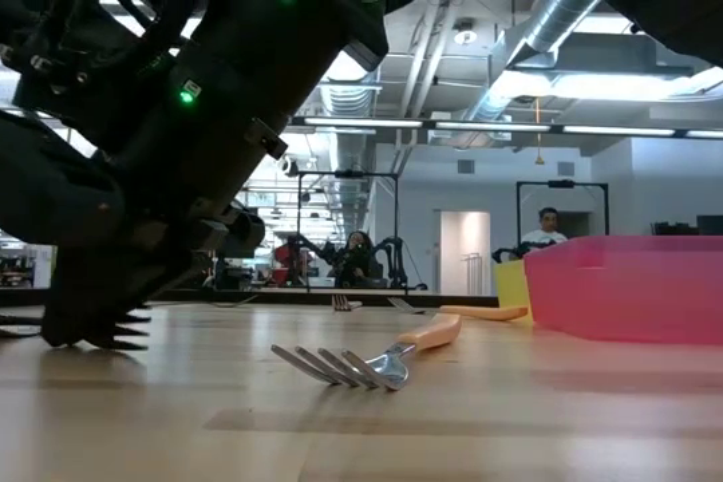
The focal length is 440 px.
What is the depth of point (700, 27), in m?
0.309
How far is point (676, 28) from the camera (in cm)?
31.7
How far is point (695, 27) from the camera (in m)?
0.310
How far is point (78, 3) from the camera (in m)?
0.359
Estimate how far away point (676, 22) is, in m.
0.312
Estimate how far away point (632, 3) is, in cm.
33.2
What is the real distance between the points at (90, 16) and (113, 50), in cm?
3.5
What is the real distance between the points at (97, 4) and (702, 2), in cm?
46.5
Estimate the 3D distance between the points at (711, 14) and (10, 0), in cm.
53.7
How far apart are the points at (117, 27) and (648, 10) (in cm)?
42.9
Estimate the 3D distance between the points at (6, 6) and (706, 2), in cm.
53.1
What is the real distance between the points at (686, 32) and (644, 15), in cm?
3.2
